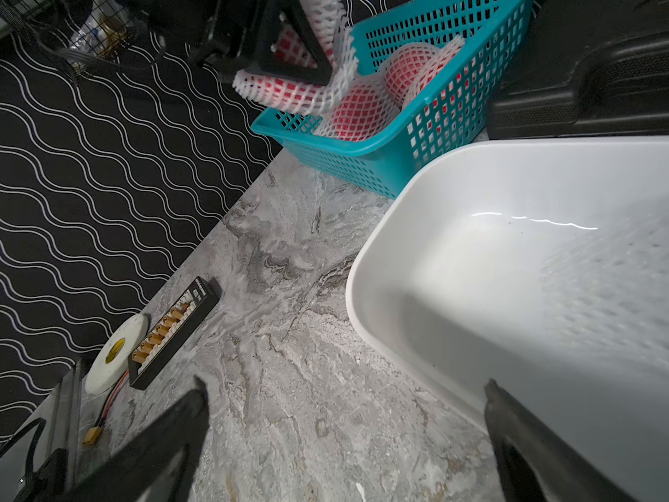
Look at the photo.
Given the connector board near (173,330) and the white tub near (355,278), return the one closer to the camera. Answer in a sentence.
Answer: Of the two, the connector board near (173,330) and the white tub near (355,278), the one nearest the camera is the white tub.
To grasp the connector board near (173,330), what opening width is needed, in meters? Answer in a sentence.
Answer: The breadth of the connector board near (173,330) is about 0.048 meters.
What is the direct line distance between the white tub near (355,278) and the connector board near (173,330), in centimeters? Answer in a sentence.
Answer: The white tub near (355,278) and the connector board near (173,330) sit about 31.6 centimeters from each other.
